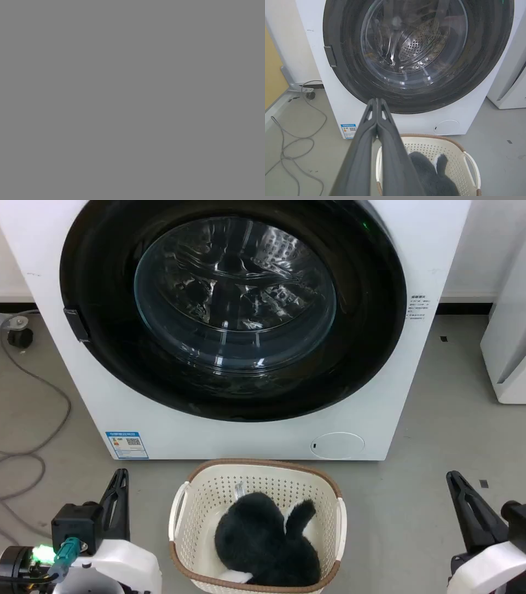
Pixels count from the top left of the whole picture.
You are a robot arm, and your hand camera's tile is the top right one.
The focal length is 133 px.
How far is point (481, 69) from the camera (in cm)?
38.0
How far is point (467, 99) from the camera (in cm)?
50.1
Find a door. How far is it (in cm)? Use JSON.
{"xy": [348, 73], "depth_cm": 41.4}
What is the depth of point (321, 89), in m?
1.118
